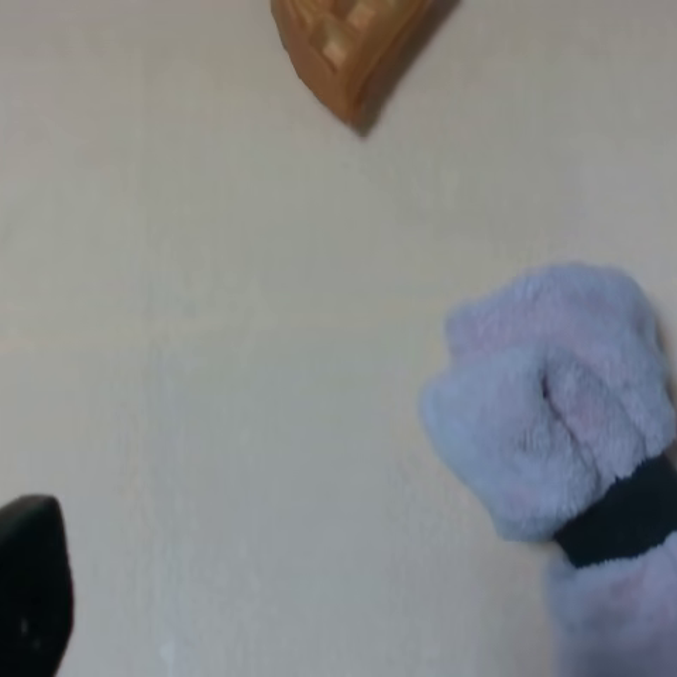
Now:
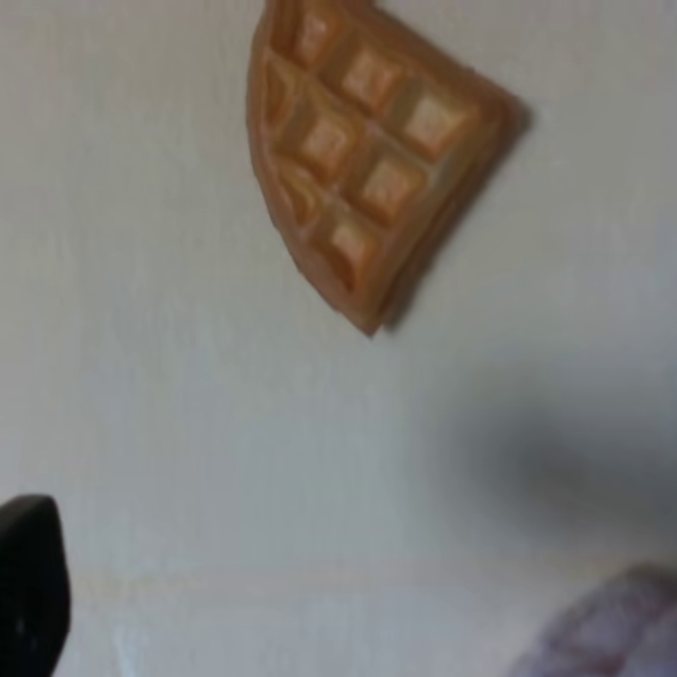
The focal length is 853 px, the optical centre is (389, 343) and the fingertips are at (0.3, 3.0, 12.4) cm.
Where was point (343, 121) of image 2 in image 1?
out of view
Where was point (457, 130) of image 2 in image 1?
out of view
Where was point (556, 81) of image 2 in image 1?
out of view
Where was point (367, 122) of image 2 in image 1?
out of view
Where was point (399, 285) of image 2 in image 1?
[369, 88]
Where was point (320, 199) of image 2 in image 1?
[316, 14]
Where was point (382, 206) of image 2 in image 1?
[358, 22]
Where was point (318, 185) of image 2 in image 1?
[314, 5]
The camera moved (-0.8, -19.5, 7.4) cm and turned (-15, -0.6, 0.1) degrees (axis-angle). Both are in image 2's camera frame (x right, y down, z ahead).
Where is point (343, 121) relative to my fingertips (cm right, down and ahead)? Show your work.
In image 1: out of view, so can't triangulate
Estimated depth ≈ 25.4 cm
Right of the camera = (x - centre x) * depth / focal length = (343 - 389) * 25.4 / 853 = -1.4 cm
Down from the camera = (y - centre y) * depth / focal length = (121 - 343) * 25.4 / 853 = -6.6 cm
Offset = (right, down, depth) - fingertips = (-1.4, -6.6, 25.4) - (0.3, 3.0, 12.4) = (-1.7, -9.6, 13.0) cm
Between the fingers? no
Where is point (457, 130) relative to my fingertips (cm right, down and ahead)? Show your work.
In image 1: out of view, so can't triangulate
Estimated depth ≈ 25.4 cm
Right of the camera = (x - centre x) * depth / focal length = (457 - 389) * 25.4 / 853 = 2.0 cm
Down from the camera = (y - centre y) * depth / focal length = (130 - 343) * 25.4 / 853 = -6.3 cm
Offset = (right, down, depth) - fingertips = (2.0, -6.3, 25.4) - (0.3, 3.0, 12.4) = (1.7, -9.3, 13.0) cm
Between the fingers? no
